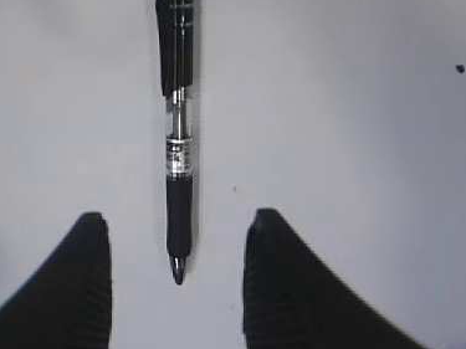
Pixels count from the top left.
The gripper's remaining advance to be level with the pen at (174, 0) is 5.5 inches.
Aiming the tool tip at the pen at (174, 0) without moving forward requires 0.1 inches right and 0.3 inches up.
